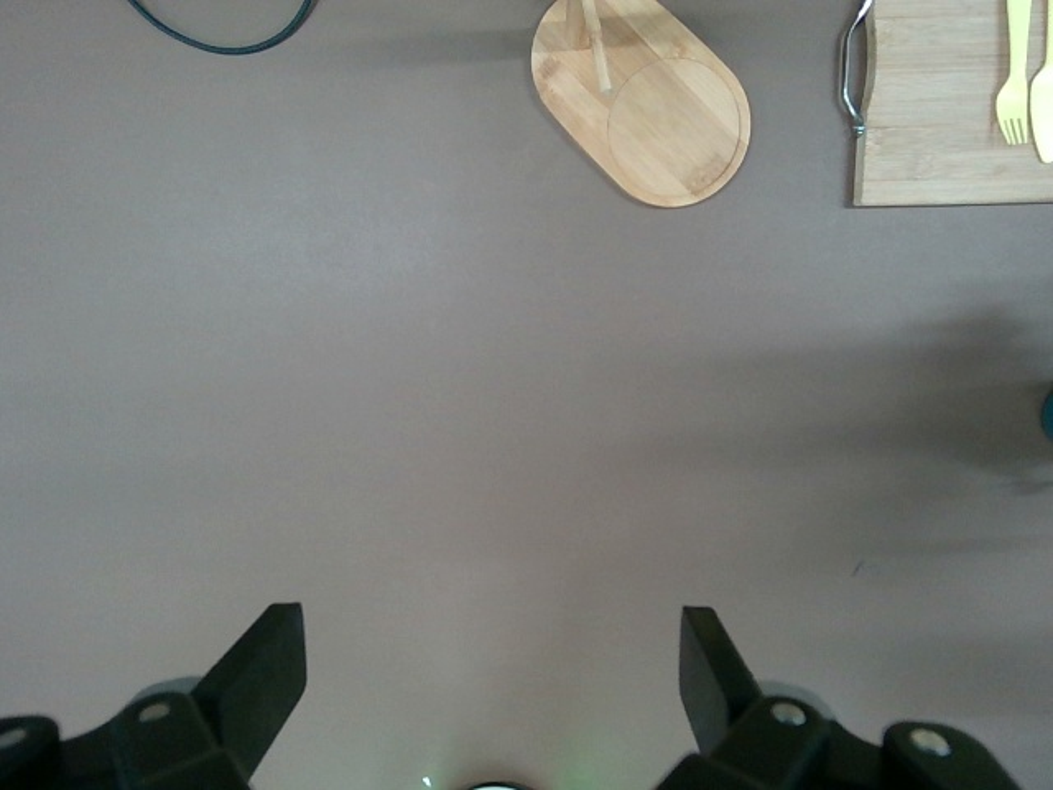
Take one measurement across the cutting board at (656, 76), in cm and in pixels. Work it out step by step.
Actual size: about 13.7 cm
Edges: (584, 149), (697, 36)
Size in the image = sqrt((697 - 584)^2 + (149 - 36)^2) = 160 px
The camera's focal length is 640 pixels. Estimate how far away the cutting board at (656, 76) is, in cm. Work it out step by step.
Depth = focal length * actual size / size in the image = 640 * 13.7 / 160 = 54.8 cm
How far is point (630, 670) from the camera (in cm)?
67.3
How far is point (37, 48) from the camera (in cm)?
58.3
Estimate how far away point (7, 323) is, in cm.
62.6
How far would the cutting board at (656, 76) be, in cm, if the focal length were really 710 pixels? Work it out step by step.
Depth = focal length * actual size / size in the image = 710 * 13.7 / 160 = 60.8 cm
